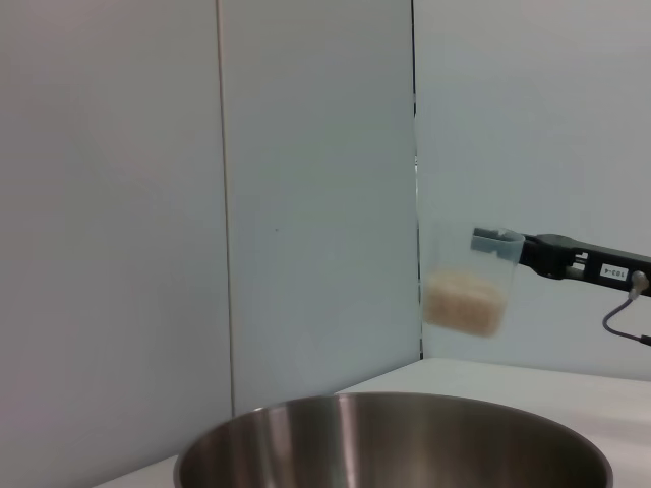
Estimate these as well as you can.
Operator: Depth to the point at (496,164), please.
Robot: 0.882 m
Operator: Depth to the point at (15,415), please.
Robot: 0.471 m
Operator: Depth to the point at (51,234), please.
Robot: 0.492 m
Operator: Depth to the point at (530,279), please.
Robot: 0.860 m
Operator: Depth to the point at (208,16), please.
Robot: 0.628 m
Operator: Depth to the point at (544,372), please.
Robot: 0.848 m
